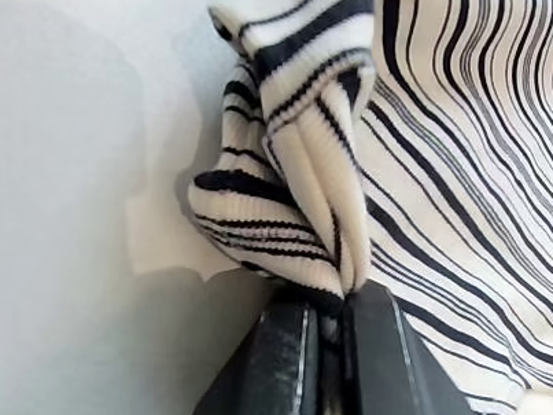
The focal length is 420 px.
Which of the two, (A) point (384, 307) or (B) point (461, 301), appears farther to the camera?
(B) point (461, 301)

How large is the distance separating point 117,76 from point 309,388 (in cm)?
6.8

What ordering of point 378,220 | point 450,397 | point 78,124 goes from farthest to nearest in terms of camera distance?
1. point 378,220
2. point 78,124
3. point 450,397

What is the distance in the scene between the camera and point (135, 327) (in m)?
0.079

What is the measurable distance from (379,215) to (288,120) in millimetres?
53

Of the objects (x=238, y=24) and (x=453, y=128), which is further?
(x=453, y=128)

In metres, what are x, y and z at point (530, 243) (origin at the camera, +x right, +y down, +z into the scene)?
(0.103, 0.014, 0.157)

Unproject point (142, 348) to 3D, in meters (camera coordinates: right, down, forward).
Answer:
(-0.024, 0.026, 0.078)

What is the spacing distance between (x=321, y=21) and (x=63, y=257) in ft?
0.191

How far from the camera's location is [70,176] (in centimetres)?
8.0

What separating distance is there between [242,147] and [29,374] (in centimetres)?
5.2

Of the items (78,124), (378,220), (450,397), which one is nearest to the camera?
(450,397)

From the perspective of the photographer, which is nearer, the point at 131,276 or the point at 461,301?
the point at 131,276

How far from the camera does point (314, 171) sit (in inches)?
2.88

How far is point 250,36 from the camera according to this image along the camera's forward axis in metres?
0.073

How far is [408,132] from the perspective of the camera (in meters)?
0.126

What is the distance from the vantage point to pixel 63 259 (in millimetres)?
77

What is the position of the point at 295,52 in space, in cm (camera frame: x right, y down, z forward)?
(0.3, -2.4, 7.0)

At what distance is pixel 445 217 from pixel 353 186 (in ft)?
0.219

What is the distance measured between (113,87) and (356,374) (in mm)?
69

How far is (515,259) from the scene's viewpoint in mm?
148

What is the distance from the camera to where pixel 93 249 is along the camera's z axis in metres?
0.079

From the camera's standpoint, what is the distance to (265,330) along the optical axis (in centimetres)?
7.0
